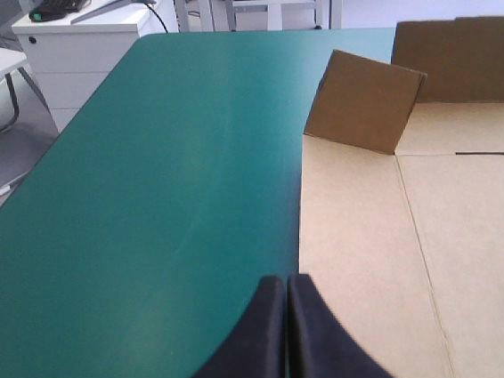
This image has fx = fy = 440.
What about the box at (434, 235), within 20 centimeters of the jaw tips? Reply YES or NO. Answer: NO
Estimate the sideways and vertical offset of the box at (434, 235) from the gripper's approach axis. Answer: 12.5 centimeters right; 8.9 centimeters down
